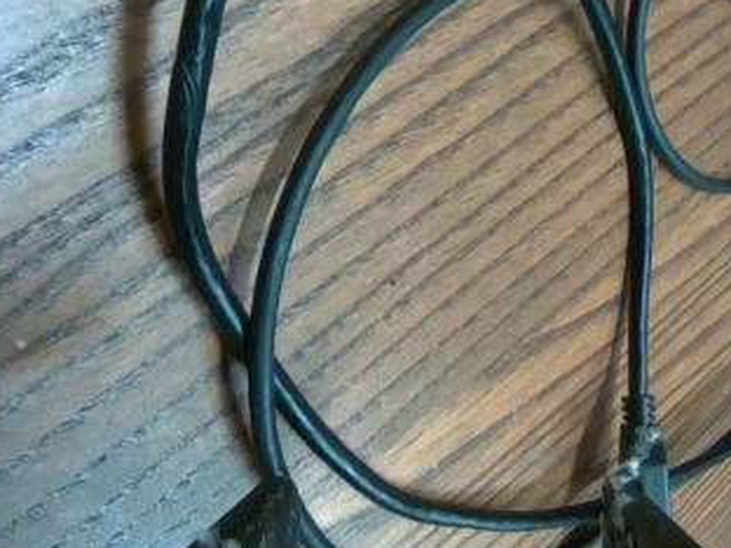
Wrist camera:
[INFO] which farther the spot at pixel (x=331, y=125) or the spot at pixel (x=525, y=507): the spot at pixel (x=525, y=507)
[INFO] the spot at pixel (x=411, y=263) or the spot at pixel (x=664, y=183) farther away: the spot at pixel (x=664, y=183)
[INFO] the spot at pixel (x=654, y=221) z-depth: 19 centimetres
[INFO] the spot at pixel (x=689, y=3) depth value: 18 centimetres
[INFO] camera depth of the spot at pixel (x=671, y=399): 21 centimetres
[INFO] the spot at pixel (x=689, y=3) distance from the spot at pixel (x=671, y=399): 11 centimetres
